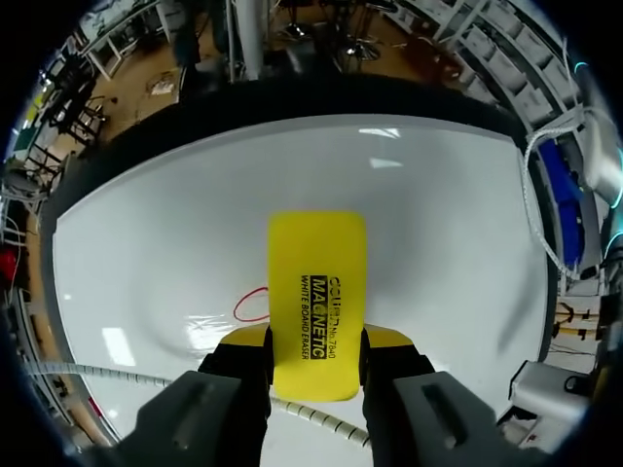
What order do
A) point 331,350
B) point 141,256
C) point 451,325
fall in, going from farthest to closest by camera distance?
point 451,325 → point 141,256 → point 331,350

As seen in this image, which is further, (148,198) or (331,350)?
(148,198)

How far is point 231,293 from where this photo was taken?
0.489ft

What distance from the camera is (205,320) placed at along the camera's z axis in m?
0.143

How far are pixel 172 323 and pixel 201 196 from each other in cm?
11.7

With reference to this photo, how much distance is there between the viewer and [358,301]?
0.089m

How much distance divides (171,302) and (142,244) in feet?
0.207

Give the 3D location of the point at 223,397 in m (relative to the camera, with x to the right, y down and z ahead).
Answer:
(-0.028, 0.047, 0.043)

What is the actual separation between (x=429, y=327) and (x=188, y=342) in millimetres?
224

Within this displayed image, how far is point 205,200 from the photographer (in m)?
0.155

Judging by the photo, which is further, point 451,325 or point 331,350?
point 451,325

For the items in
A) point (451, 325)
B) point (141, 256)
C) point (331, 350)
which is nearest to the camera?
point (331, 350)

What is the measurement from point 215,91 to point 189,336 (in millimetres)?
258

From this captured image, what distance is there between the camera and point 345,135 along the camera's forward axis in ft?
0.577

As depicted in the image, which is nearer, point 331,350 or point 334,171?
point 331,350

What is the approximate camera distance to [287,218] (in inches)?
3.64

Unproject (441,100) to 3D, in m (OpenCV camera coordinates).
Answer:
(0.178, -0.196, 0.202)

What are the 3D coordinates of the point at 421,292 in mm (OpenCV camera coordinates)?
(96, 50, 166)

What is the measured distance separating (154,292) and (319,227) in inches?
6.54

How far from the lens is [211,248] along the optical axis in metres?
0.151

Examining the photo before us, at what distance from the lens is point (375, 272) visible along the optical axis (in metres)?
0.163

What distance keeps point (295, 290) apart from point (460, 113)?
12.88 inches

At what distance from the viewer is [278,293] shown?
0.090 metres
